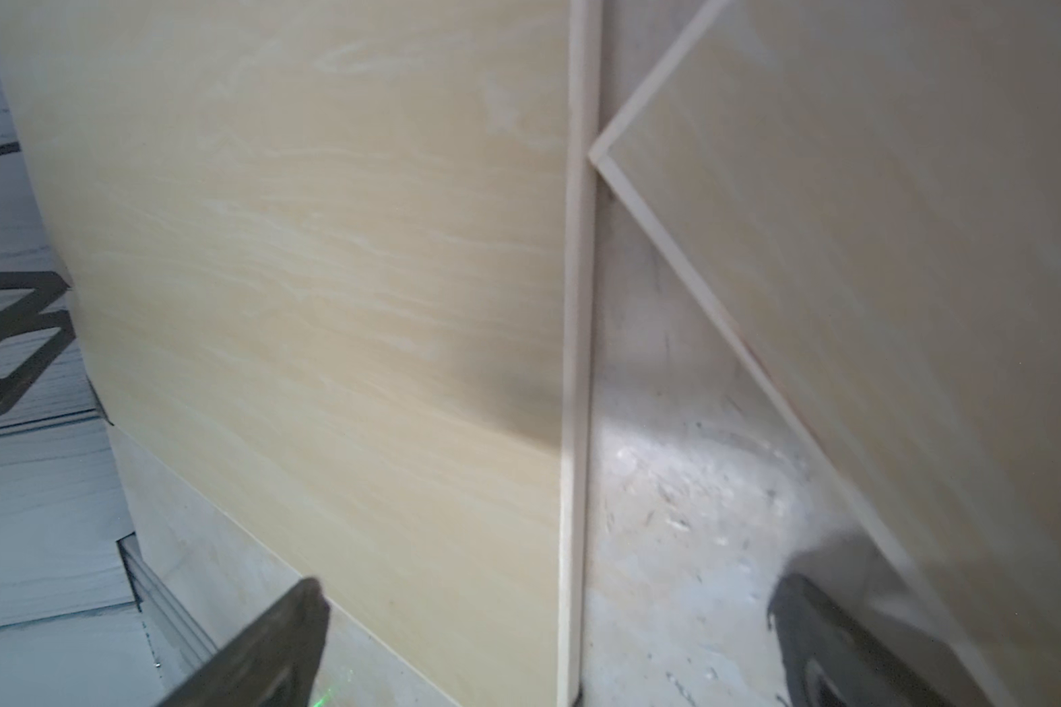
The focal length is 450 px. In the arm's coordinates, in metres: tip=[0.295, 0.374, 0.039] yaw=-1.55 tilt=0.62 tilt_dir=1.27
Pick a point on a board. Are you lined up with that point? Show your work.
Board: pixel (905, 153)
Going straight down, the gripper lands at: (613, 514)
Error right in the picture: about 0.046 m
Error up in the picture: about 0.079 m
Picture right, in the arm's axes = (cos(yaw), sin(yaw)) = (cos(-1.55), sin(-1.55)) = (0.021, -1.000)
Picture up, in the arm's axes = (-sin(yaw), cos(yaw)) = (1.000, 0.021)
Move = error right * picture right + error up * picture up = 0.046 * (0.021, -1.000) + 0.079 * (1.000, 0.021) = (0.080, -0.044) m
New position = tip + move = (0.295, 0.374) + (0.080, -0.044) = (0.375, 0.330) m
Distance to move = sqrt(0.080^2 + (-0.044)^2) = 0.091 m
Lined up (within 0.02 m)? 0.091 >= 0.02, so no
